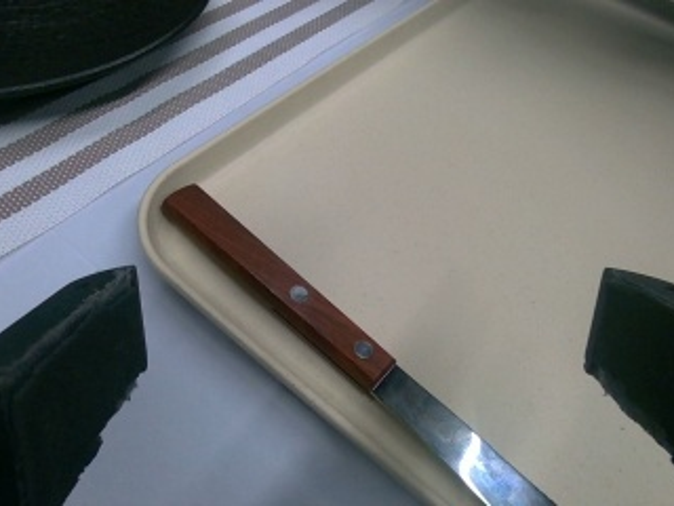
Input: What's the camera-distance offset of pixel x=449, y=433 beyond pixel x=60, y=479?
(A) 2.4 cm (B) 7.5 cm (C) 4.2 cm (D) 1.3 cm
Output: B
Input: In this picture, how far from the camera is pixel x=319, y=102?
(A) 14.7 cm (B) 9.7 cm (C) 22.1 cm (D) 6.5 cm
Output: C
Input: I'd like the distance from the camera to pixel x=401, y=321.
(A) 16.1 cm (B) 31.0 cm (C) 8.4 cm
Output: A
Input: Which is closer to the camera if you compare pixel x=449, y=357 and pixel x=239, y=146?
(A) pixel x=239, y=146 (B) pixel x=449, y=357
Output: B
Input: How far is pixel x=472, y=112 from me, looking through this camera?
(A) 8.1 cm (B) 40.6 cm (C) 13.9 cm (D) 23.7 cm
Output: D
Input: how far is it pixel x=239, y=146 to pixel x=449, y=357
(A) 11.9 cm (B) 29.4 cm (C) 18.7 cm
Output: A
